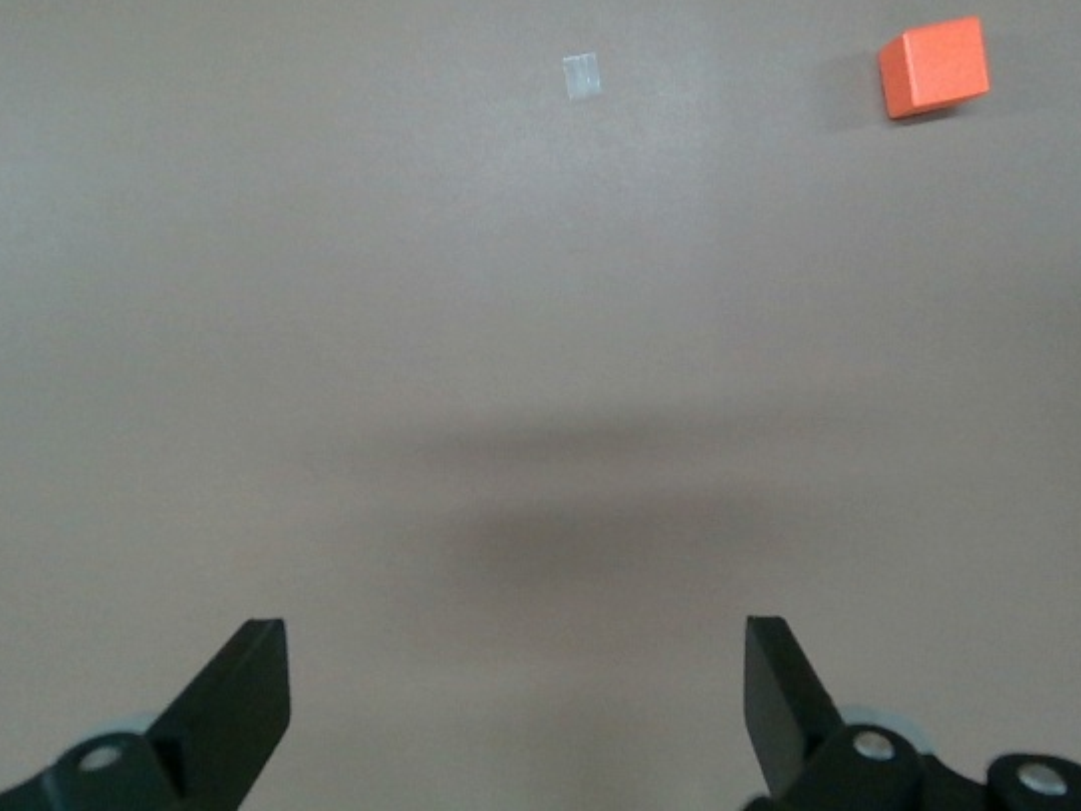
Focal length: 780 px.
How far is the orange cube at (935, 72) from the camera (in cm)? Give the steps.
Physical size ≈ 5.3 cm
Edges: (926, 27), (942, 107)
Size in the image = √((942 − 926)² + (107 − 27)²) = 82 px
Distance = focal length × physical size ÷ size in the image = 780 × 5.3 ÷ 82 = 50.4 cm
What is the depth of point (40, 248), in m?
0.592
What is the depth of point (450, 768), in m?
0.626
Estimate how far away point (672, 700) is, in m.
0.609
